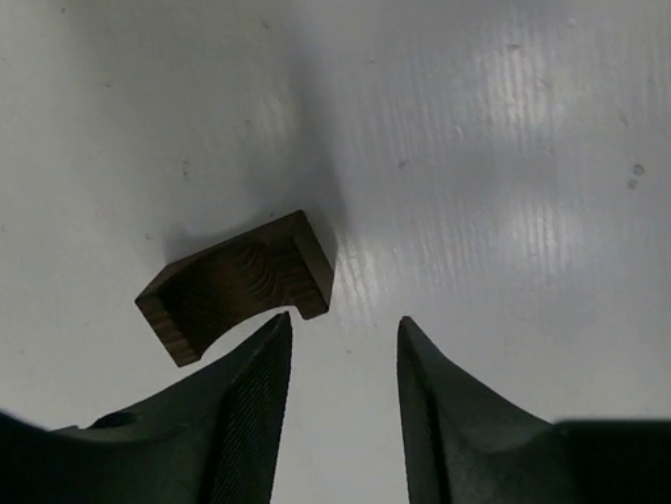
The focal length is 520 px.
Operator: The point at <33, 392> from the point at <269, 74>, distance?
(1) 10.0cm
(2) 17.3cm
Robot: (2) 17.3cm
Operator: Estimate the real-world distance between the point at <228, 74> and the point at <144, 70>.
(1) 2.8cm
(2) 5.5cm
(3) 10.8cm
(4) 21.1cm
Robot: (1) 2.8cm
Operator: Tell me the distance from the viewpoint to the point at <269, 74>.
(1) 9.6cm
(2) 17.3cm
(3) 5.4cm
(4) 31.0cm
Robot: (2) 17.3cm
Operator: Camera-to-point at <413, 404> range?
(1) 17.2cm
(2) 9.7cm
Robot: (2) 9.7cm
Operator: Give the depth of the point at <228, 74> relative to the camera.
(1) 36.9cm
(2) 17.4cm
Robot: (2) 17.4cm
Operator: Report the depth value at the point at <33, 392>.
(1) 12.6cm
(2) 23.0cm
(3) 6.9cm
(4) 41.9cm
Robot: (2) 23.0cm
